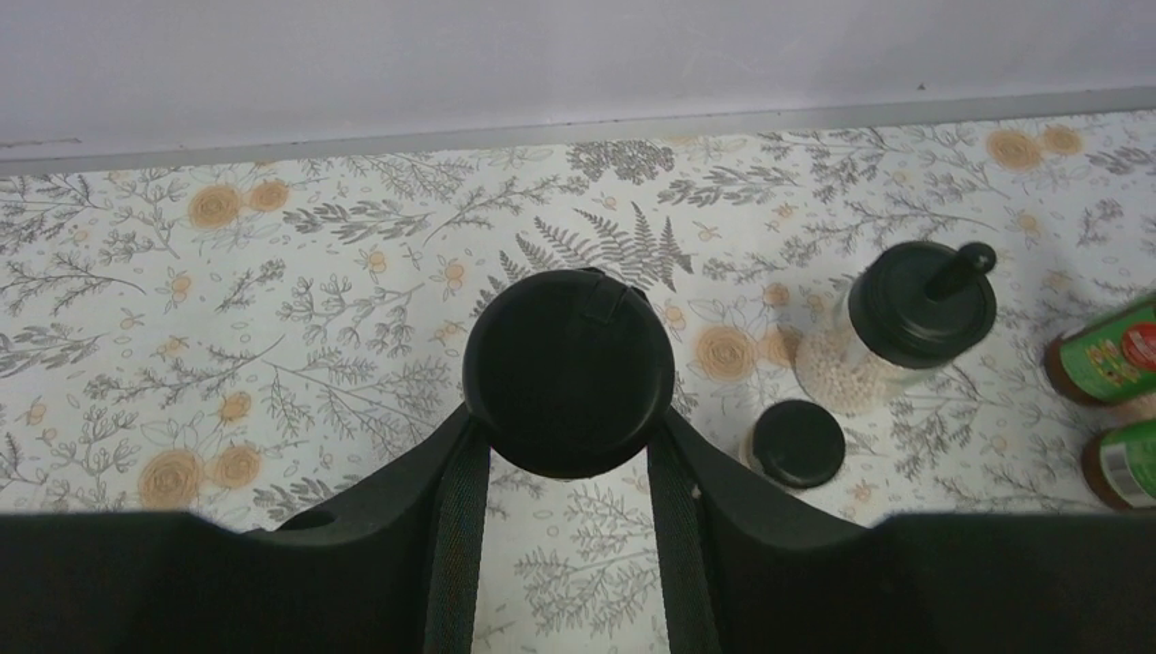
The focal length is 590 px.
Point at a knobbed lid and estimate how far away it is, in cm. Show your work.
Pixel: (920, 299)
Edge pixels: (922, 241), (922, 368)
Size in the image = 368 − 241 = 127 px
Actual size ≈ 6.3 cm
Distance from the camera = focal length × actual size / size in the image = 590 × 6.3 / 127 = 29.3 cm
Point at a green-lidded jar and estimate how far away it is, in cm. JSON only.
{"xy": [1098, 357], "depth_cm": 34.1}
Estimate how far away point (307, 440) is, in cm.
36.8
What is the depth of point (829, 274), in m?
0.410
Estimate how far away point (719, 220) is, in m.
0.428
